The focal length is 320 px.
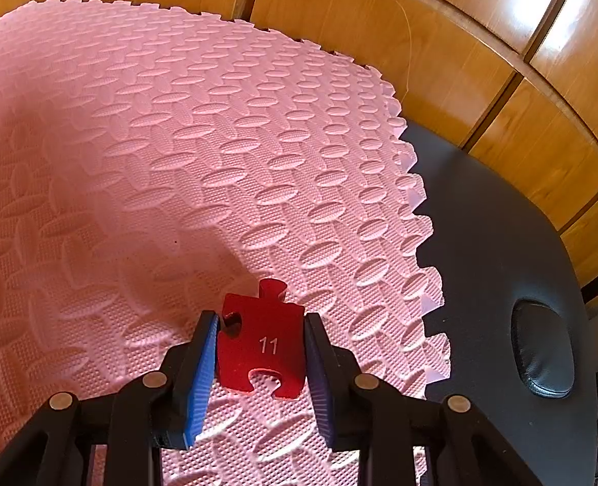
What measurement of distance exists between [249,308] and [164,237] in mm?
57

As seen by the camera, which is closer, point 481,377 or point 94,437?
point 94,437

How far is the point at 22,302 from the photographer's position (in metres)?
0.09

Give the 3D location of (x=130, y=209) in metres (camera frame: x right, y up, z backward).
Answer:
(-0.083, 0.016, -0.140)

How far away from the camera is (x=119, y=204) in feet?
0.46

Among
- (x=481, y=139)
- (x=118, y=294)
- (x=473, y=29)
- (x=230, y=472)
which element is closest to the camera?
(x=230, y=472)

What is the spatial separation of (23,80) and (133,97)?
0.374ft

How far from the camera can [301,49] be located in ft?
1.07

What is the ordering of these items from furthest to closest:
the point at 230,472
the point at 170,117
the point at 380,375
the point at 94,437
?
the point at 170,117, the point at 380,375, the point at 230,472, the point at 94,437

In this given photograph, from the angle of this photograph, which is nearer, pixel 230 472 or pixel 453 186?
pixel 230 472

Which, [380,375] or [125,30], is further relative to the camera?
[125,30]

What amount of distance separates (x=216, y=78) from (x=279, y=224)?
15.1 cm

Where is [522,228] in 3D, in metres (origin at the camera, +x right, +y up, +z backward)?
(0.310, 0.018, -0.353)

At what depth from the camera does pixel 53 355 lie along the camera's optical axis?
0.09m

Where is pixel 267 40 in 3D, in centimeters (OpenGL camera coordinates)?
(-3.1, 23.6, -31.2)

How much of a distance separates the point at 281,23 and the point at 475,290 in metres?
0.38

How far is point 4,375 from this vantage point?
0.07 m

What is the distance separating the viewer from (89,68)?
18.8 cm

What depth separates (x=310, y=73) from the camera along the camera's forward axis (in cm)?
29.2

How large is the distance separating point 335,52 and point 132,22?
25.8cm

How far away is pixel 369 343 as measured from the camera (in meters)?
0.15

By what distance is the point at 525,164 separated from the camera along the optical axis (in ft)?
1.45

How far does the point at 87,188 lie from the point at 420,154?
310mm
